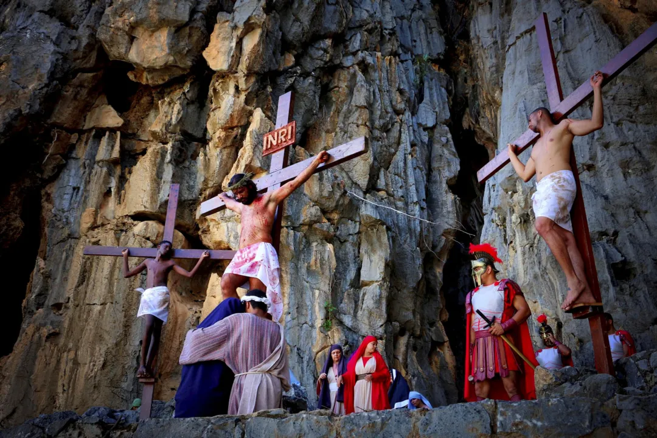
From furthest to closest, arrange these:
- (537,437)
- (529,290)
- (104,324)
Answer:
(104,324)
(529,290)
(537,437)

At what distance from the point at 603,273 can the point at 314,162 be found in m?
3.66

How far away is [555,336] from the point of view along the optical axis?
260 inches

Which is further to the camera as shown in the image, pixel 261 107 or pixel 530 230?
pixel 261 107

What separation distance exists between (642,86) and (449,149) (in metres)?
7.67

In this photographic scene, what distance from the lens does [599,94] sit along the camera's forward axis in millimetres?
4176

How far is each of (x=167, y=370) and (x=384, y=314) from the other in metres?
4.47

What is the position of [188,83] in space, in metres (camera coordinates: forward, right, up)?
(12.71, -3.29, 3.19)

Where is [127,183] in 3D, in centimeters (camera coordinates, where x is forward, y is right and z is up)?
(1204, -449, 79)

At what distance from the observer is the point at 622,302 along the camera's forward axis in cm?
601

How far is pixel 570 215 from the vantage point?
4.19 metres

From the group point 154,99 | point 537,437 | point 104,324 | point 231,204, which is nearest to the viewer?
point 537,437

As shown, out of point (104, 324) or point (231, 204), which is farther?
point (104, 324)

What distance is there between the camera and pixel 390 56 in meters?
15.2

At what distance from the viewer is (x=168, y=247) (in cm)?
675

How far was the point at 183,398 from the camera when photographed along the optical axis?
370 centimetres

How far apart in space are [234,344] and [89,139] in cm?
1032

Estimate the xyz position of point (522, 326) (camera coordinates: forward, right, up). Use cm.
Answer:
(485, 174, -97)

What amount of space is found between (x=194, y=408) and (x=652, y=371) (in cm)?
292

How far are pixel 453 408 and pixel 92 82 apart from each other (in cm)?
1241

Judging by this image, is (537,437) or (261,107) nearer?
(537,437)

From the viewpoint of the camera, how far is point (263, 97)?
1202 centimetres

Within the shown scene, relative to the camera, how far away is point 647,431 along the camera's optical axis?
7.86 feet
